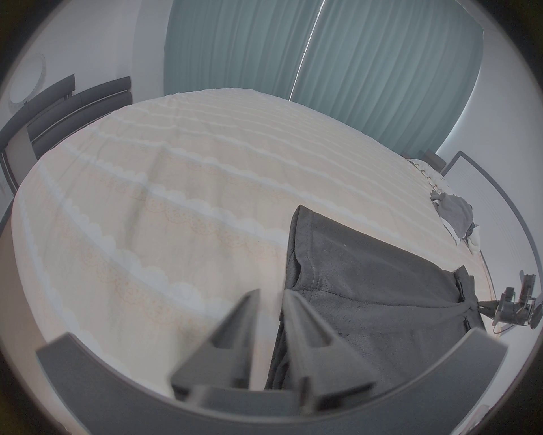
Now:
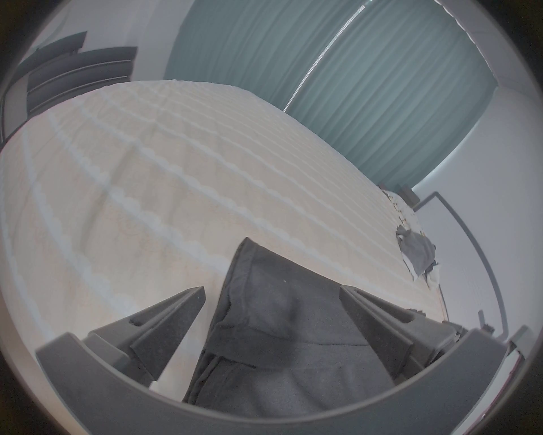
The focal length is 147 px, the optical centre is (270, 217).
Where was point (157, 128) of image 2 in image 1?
[181, 132]
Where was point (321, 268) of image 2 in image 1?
[373, 233]
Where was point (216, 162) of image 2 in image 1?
[247, 150]
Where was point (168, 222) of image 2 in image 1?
[216, 205]
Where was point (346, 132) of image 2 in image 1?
[356, 107]
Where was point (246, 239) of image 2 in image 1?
[299, 207]
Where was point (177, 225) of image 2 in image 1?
[226, 207]
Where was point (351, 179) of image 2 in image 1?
[375, 152]
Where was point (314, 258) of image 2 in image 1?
[364, 224]
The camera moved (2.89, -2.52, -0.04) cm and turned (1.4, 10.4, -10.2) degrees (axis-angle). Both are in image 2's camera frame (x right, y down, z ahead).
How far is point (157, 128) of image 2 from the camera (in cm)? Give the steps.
Match in image 1: (181, 132)
Lens distortion: too large to triangulate
Depth by eye ≈ 19.5 cm
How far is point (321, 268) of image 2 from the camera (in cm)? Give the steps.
Match in image 1: (373, 233)
Lens distortion: too large to triangulate
Depth by eye ≈ 20.3 cm
